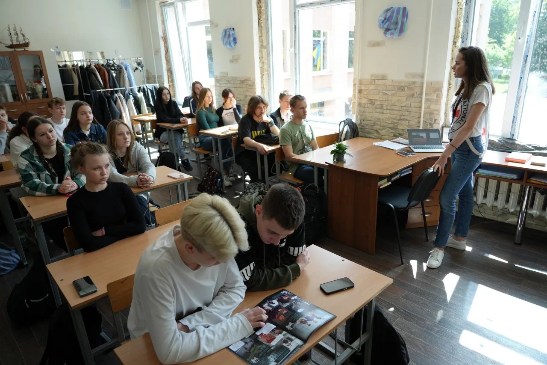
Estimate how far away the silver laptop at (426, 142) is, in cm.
378.5
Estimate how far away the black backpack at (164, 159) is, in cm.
426.6
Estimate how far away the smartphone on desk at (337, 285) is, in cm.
158.3
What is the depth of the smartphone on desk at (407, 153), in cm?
355.7
